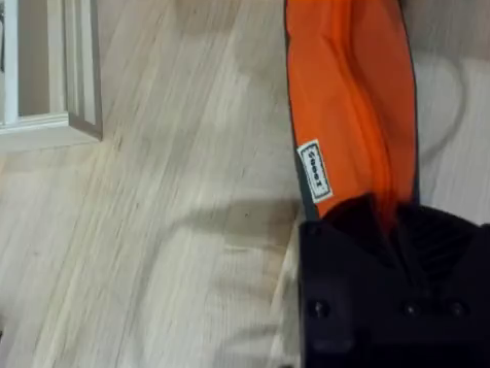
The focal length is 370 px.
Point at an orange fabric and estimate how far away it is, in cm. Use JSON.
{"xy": [350, 70], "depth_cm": 20.2}
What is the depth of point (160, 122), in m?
0.291
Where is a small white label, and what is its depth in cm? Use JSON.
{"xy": [309, 151], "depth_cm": 23.3}
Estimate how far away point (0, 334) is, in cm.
27.1
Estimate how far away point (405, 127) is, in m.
0.227
